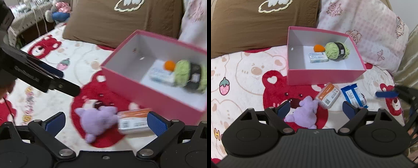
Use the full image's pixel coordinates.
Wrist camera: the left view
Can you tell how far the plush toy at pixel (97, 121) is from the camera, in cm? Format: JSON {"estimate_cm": 34.1}
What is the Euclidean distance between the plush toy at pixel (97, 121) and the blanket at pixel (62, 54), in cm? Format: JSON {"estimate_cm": 43.5}
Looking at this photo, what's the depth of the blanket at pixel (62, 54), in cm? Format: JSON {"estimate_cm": 64.9}
